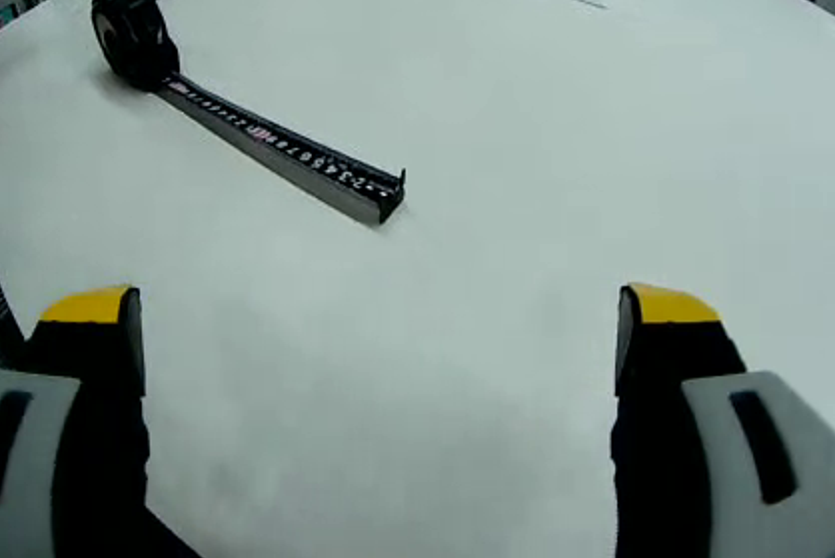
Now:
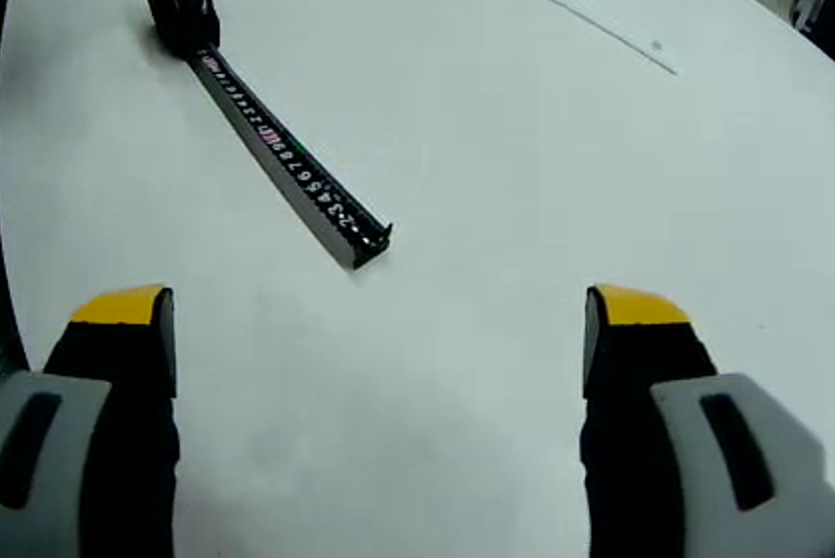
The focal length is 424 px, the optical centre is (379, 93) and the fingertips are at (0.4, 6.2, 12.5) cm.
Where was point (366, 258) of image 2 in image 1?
[390, 210]
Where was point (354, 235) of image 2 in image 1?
[371, 192]
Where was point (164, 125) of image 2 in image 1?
[143, 151]
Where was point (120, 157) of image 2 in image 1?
[110, 189]
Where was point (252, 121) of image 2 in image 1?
[237, 124]
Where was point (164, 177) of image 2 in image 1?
[161, 196]
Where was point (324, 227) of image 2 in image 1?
[339, 194]
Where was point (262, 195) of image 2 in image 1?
[262, 184]
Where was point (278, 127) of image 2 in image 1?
[264, 123]
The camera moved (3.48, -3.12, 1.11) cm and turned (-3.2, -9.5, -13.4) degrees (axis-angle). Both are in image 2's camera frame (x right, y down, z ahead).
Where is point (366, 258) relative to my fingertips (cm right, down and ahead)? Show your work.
Same point in image 1: (390, 210)
Lens distortion: small
Without the rotation = (390, 210) rotated by (3.2, 9.5, 13.4) degrees = (435, 194)
Parallax in x = 435 - 366 = 69 px
Pixels from centre = 435 - 379 = 56 px
Depth = (focal length * move right - pixels from centre * move ahead) / parallax = (424 * 3.48 - 56 * 1.11) / 69 = (1475.52 - 62.16) / 69 = 1413.36 / 69 = 20.5 cm
Right of the camera ≈ -0.7 cm
Down from the camera ≈ 8.5 cm
Offset = (right, down, depth) - fingertips = (-0.7, 8.5, 20.5) - (0.4, 6.2, 12.5) = (-1.1, 2.3, 8.0) cm
Is that point where the fingertips would close? no
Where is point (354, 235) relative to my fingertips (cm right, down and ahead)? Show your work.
Same point in image 1: (371, 192)
Lens distortion: small
Without the rotation = (371, 192) rotated by (3.2, 9.5, 13.4) degrees = (421, 172)
Parallax in x = 421 - 354 = 67 px
Pixels from centre = 421 - 379 = 42 px
Depth = (focal length * move right - pixels from centre * move ahead) / parallax = (424 * 3.48 - 42 * 1.11) / 67 = (1475.52 - 46.62) / 67 = 1428.9 / 67 = 21.3 cm
Right of the camera ≈ -1.3 cm
Down from the camera ≈ 7.4 cm
Offset = (right, down, depth) - fingertips = (-1.3, 7.4, 21.3) - (0.4, 6.2, 12.5) = (-1.7, 1.2, 8.8) cm
Is that point where the fingertips would close? no
